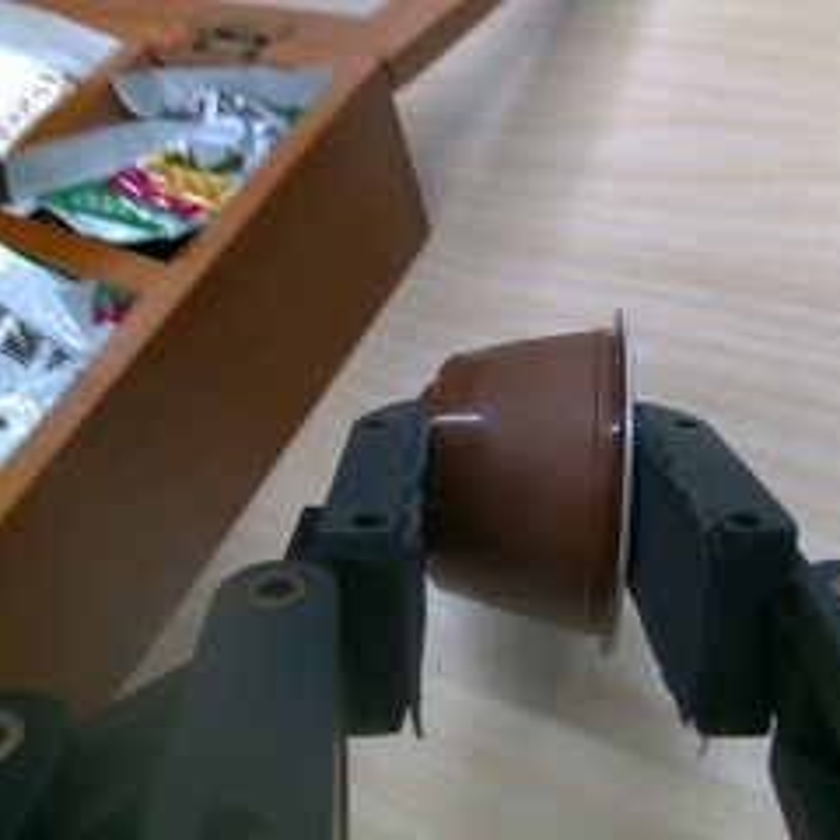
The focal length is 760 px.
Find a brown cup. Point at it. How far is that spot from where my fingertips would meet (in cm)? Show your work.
Where the fingertips would meet: at (516, 477), depth ≈ 11.2 cm
Brown cup: at (526, 407), depth ≈ 10.0 cm
Ahead = object depth - fingertip depth = 10.0 - 11.2 = -1.2 cm
Right of the fingertips ≈ 0.0 cm
Down from the fingertips ≈ -1.0 cm
Total distance = √(ahead² + right² + down²) = √((-1.2)² + 0.0² + (-1.0)²) = 1.6 cm
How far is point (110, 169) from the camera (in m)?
0.173
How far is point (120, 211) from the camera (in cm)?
15.4
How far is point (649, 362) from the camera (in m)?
0.169
